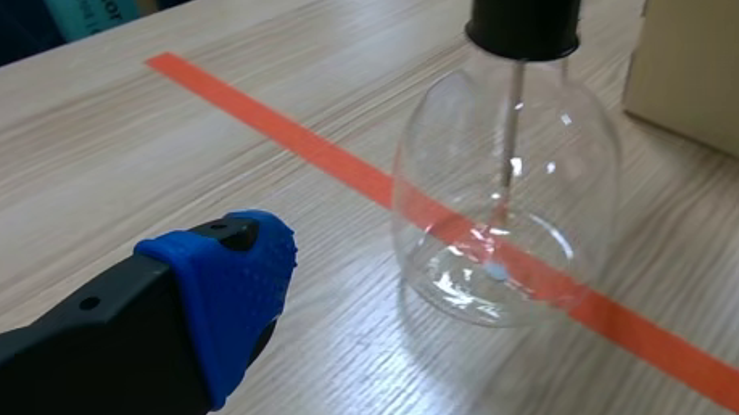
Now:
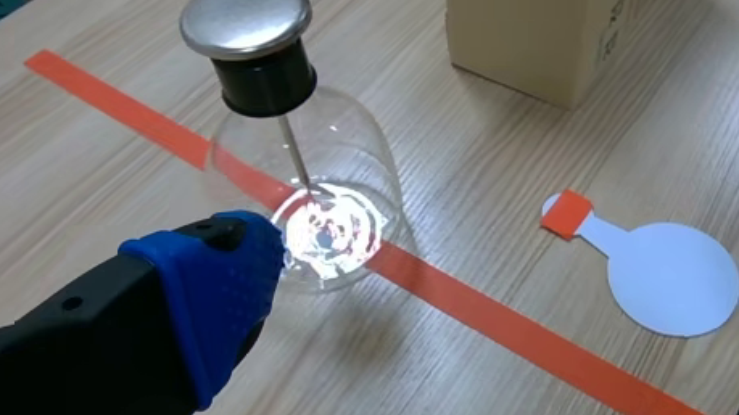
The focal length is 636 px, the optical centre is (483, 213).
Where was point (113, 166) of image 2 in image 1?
[237, 165]
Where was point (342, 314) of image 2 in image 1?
[526, 356]
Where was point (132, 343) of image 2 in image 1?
on the gripper
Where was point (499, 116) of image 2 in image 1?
[688, 167]
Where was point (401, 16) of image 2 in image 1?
hidden
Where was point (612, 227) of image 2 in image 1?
out of view
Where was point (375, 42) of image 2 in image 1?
hidden
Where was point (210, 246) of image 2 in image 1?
on the gripper
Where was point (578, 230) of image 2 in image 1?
out of view
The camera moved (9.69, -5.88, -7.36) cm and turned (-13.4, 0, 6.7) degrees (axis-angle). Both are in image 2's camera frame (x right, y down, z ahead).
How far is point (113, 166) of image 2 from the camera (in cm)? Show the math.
Match in image 1: (237, 165)
Lens distortion: small
Corrected for the turn = (237, 165) rotated by (13.4, 0, -6.7) degrees = (214, 41)
Disparity in y = 41 − 166 = -125 px
Pixels from centre = 41 − 213 = -172 px
Depth = (focal length × move down − pixels from centre × move ahead) ÷ disparity = (636 × (-5.88) − (-172) × (-7.36)) ÷ (-125) = (-3739.68 − 1265.92) ÷ (-125) = -5005.6 ÷ (-125) = 40.0 cm
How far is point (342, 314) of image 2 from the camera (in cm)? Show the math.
Match in image 1: (526, 356)
Lens distortion: small
Corrected for the turn = (526, 356) rotated by (13.4, 0, -6.7) degrees = (532, 199)
Disparity in x = 532 − 342 = 190 px
Pixels from centre = 532 − 483 = 49 px
Depth = (focal length × move right − pixels from centre × move ahead) ÷ disparity = (636 × 9.69 − 49 × (-7.36)) ÷ 190 = (6162.84 − (-360.64)) ÷ 190 = 6523.48 ÷ 190 = 34.3 cm
